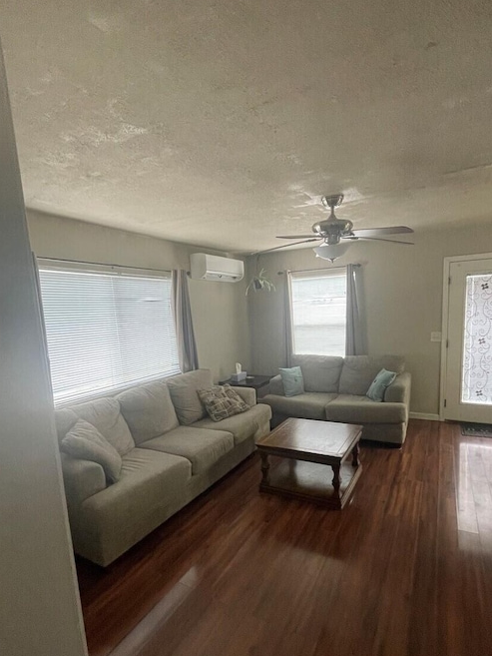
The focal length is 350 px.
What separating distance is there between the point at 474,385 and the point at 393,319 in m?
1.29

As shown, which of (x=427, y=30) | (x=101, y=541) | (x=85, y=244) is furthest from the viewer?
(x=85, y=244)

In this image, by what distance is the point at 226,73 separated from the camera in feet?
4.45

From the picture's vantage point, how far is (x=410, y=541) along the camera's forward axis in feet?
7.17

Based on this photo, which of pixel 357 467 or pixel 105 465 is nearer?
pixel 105 465

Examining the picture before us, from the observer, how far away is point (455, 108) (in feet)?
5.28

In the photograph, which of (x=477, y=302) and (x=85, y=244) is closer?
(x=85, y=244)

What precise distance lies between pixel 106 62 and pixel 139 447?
270cm

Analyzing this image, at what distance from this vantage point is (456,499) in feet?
8.70

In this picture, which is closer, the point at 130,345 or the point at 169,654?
the point at 169,654

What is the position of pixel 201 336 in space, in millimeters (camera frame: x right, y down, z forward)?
(-601, 158, 4752)

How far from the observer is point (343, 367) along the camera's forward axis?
4610 millimetres

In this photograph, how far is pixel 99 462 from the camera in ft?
7.57

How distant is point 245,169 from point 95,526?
2350 mm

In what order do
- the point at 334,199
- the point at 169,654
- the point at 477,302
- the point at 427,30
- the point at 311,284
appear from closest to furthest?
1. the point at 427,30
2. the point at 169,654
3. the point at 334,199
4. the point at 477,302
5. the point at 311,284

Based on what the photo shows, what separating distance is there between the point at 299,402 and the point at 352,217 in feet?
7.09

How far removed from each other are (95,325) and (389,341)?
367 centimetres

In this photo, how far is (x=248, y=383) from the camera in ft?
15.7

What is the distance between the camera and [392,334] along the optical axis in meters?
4.71

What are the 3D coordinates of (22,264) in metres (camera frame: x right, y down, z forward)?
(-0.38, -0.10, 0.62)

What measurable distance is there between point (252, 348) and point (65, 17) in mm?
4905

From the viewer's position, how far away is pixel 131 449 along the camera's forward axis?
2981 mm

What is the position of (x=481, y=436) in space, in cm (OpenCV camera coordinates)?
(272, 127, 384)
